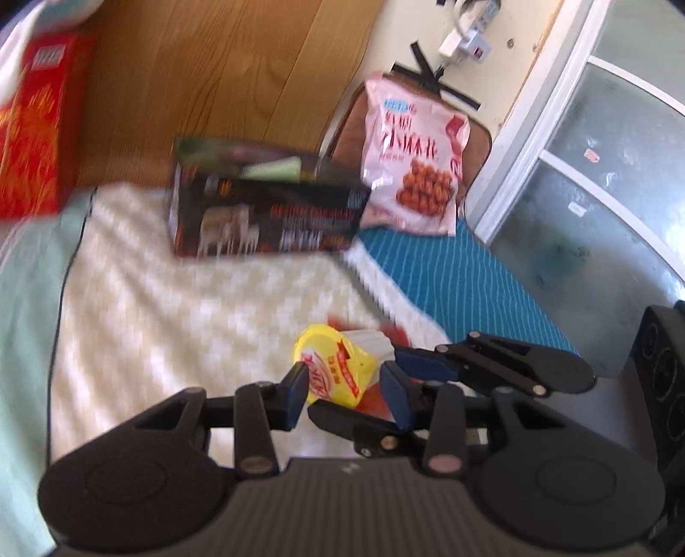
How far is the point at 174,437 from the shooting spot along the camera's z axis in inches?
2.44

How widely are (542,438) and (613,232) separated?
0.62 m

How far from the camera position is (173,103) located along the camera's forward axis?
312mm

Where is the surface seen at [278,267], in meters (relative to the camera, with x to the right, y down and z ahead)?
(-0.070, -0.026, 0.305)

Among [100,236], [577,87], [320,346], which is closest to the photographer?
[320,346]

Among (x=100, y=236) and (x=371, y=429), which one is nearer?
(x=371, y=429)

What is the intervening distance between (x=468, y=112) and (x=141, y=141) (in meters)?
0.59

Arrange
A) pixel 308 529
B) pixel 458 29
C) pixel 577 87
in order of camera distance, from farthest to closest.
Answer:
1. pixel 577 87
2. pixel 458 29
3. pixel 308 529

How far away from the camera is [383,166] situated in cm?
43.1

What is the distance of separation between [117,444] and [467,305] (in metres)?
0.39

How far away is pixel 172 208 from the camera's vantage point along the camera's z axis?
0.26 m

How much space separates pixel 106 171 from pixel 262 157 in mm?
228

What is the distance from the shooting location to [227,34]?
27.2 centimetres

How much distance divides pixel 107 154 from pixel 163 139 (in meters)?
0.09

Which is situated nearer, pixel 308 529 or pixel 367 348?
pixel 308 529

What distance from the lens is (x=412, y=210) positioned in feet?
1.52

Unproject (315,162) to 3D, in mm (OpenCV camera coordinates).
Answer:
(-46, -173, 393)

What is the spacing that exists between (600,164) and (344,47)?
52.1 cm

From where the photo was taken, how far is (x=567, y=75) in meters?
0.45

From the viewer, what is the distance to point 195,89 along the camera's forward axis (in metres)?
0.31

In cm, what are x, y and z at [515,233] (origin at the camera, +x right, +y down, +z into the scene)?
(37.4, -13.7, 64.7)

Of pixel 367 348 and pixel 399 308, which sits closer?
pixel 367 348

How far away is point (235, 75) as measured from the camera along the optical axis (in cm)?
32.2
